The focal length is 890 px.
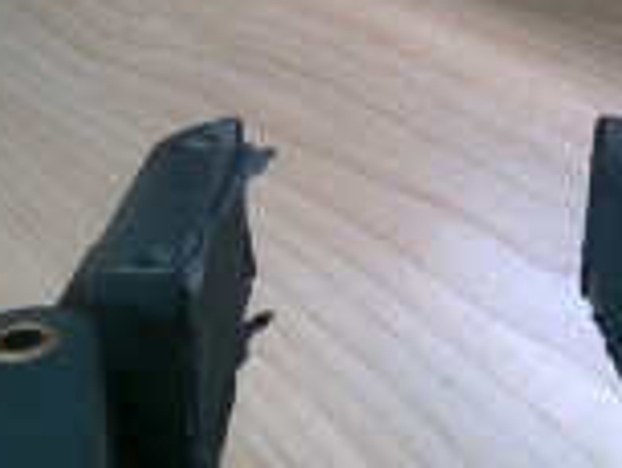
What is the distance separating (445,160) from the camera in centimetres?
21.1

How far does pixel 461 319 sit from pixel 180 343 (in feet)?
0.411

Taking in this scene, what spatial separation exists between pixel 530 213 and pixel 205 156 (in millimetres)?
119

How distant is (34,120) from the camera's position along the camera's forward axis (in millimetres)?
271

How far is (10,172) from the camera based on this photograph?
264 mm

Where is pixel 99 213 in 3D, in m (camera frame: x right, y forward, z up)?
(-0.057, 0.244, 0.006)

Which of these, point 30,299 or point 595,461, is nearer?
point 595,461

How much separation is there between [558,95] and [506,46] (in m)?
0.021

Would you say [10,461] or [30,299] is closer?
[10,461]

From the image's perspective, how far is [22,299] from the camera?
24.0 centimetres

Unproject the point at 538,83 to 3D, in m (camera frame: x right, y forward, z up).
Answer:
(0.056, 0.212, 0.037)

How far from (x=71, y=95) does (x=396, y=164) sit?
112mm

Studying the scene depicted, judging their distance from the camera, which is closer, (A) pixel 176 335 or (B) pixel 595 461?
(A) pixel 176 335

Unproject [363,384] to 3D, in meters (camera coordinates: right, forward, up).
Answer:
(0.012, 0.193, -0.032)

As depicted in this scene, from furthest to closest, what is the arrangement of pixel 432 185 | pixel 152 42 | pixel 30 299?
1. pixel 152 42
2. pixel 30 299
3. pixel 432 185

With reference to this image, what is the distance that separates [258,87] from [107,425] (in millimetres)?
186

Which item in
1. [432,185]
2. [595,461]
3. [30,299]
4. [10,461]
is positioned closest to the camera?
[10,461]

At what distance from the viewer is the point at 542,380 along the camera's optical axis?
0.180m

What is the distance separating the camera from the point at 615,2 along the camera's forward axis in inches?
8.45

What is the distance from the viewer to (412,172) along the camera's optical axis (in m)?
0.213

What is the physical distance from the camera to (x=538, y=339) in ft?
0.602

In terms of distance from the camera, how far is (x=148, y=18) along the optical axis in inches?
10.81

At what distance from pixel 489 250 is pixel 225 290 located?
12.1 cm
